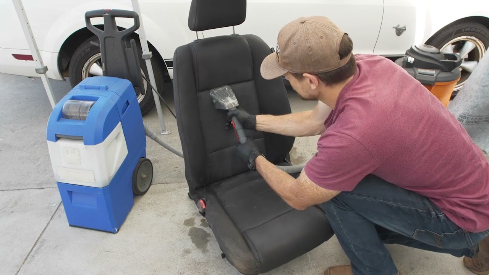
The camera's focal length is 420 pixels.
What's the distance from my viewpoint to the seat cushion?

I'd estimate 1.49m.

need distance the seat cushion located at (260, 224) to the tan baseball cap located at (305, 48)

About 0.64m, straight-line.

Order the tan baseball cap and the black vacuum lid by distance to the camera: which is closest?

It looks like the tan baseball cap is nearer.

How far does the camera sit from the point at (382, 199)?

About 1.37m.

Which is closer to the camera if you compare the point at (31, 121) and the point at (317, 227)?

I'd say the point at (317, 227).

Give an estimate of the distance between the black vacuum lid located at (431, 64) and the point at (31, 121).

I'd say 2.37m.

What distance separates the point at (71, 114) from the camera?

Looks like 1.60m.

